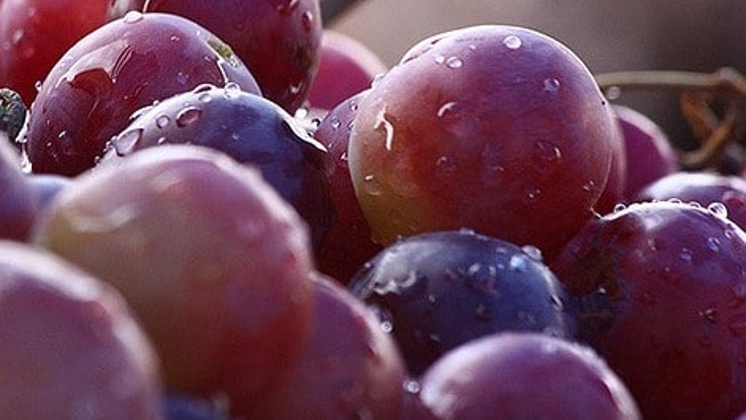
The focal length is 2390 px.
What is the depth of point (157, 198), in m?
0.167
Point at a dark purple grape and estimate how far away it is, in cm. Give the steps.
Pixel: (241, 141)
Endpoints: (148, 108), (328, 181)
Size in the image = sqrt((328 - 148)^2 + (181 - 108)^2) = 194 px
True size: about 1.6 cm
Depth = focal length * true size / size in the image = 2390 * 1.6 / 194 = 19.7 cm
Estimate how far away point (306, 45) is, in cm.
23.9
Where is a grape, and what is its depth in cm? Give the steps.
Pixel: (194, 265)
Endpoints: (92, 170), (295, 360)
Size in the image = sqrt((295 - 92)^2 + (360 - 170)^2) = 278 px
True size: about 1.9 cm
Depth = focal length * true size / size in the image = 2390 * 1.9 / 278 = 16.3 cm
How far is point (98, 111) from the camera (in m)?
0.214
